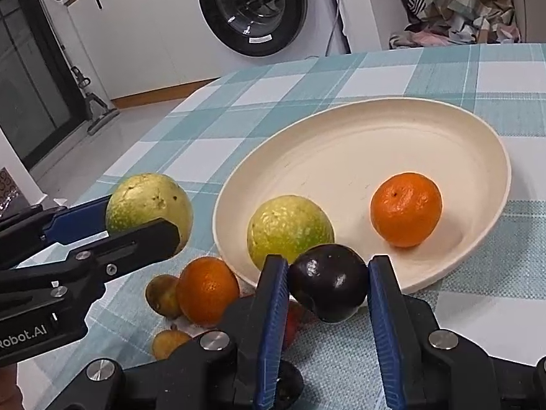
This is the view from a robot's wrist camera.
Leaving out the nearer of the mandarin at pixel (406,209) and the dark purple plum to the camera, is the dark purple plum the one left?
no
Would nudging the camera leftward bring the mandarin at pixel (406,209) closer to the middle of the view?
no
